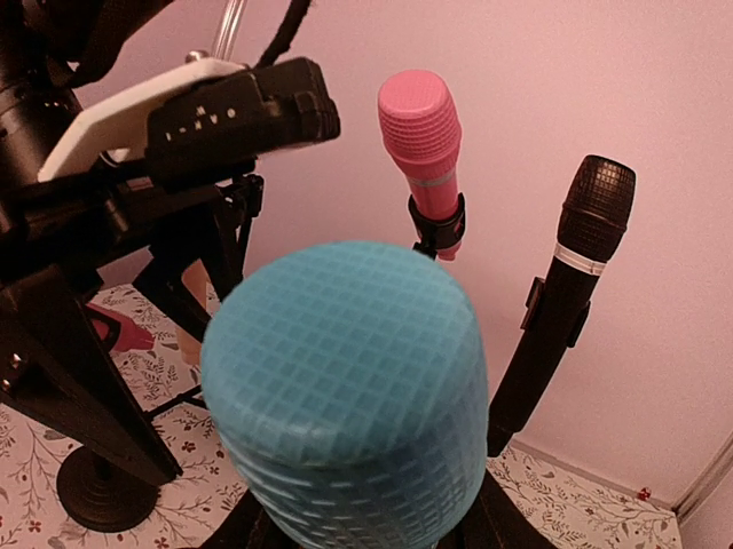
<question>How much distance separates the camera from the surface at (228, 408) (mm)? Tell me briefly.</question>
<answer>The surface at (228, 408) is at a depth of 45 mm.</answer>
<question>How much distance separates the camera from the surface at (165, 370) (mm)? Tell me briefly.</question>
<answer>The surface at (165, 370) is at a depth of 507 mm.</answer>
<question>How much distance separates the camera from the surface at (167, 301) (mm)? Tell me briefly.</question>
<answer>The surface at (167, 301) is at a depth of 179 mm.</answer>
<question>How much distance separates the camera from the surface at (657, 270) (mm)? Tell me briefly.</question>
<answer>The surface at (657, 270) is at a depth of 459 mm.</answer>
